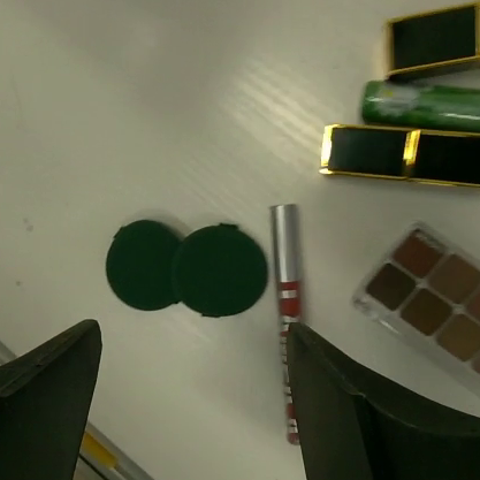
Question: Point to the silver-and-red stick. Answer in JSON.
Answer: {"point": [289, 292]}

Question: Is a green tube in the frame? Answer in JSON.
Answer: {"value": true}

Question: Please say if the brown-pink palette strip @ (464, 317) is on the left or right of the tool. Answer in JSON.
Answer: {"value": "right"}

